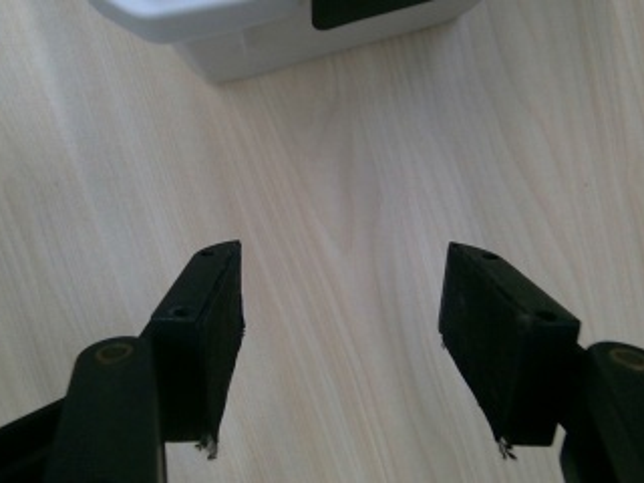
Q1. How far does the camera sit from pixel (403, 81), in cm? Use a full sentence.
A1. In camera coordinates, pixel (403, 81) has a depth of 25 cm.

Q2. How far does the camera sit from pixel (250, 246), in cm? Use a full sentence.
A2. In camera coordinates, pixel (250, 246) has a depth of 25 cm.

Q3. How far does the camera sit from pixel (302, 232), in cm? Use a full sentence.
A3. In camera coordinates, pixel (302, 232) has a depth of 25 cm.

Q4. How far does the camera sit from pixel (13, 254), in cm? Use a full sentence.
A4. In camera coordinates, pixel (13, 254) has a depth of 23 cm.

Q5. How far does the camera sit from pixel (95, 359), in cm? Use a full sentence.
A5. In camera coordinates, pixel (95, 359) has a depth of 6 cm.

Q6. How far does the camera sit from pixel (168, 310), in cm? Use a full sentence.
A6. In camera coordinates, pixel (168, 310) has a depth of 7 cm.

